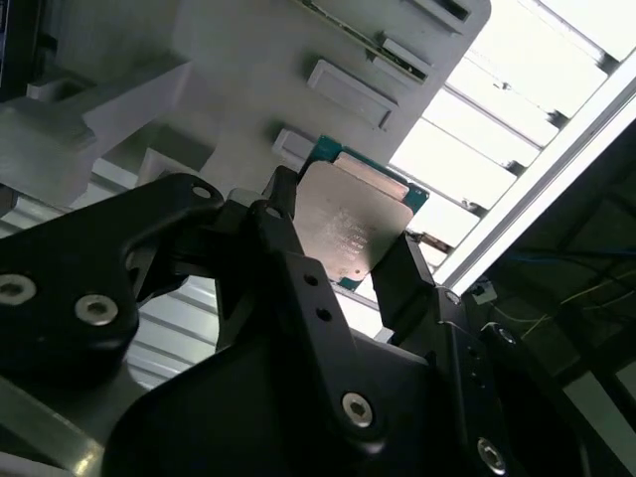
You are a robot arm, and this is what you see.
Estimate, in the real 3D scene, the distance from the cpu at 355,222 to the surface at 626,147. 126.2 centimetres.
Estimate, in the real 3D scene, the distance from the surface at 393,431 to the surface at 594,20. 27.6 centimetres.
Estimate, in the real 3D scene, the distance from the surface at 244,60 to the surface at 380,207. 15.5 centimetres.
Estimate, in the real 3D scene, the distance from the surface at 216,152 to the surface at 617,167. 123.6 centimetres.
